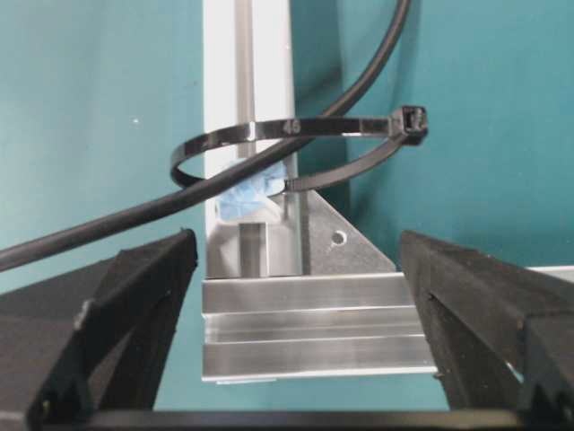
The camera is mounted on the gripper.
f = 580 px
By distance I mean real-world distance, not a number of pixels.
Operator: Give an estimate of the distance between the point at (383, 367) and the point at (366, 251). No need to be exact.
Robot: 4 cm.
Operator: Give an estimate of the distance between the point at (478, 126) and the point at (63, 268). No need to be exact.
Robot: 16 cm.
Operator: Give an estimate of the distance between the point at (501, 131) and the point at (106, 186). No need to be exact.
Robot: 15 cm.
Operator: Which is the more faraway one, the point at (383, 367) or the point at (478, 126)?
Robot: The point at (478, 126).
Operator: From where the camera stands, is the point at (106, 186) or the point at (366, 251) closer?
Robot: The point at (366, 251).
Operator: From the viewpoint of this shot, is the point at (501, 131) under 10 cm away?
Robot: Nope.
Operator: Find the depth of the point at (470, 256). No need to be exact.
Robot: 12 cm.
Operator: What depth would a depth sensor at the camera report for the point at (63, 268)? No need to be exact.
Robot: 21 cm.
